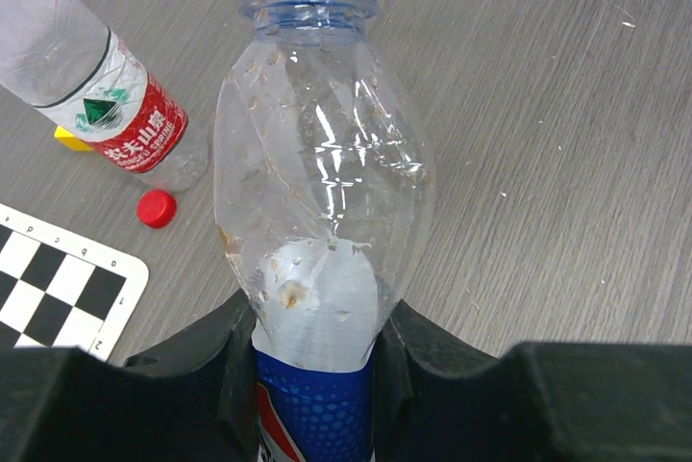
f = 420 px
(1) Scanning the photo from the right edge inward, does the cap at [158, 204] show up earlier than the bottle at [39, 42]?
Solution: Yes
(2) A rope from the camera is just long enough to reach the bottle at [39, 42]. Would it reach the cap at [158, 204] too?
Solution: No
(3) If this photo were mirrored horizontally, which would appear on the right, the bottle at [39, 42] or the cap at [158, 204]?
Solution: The bottle
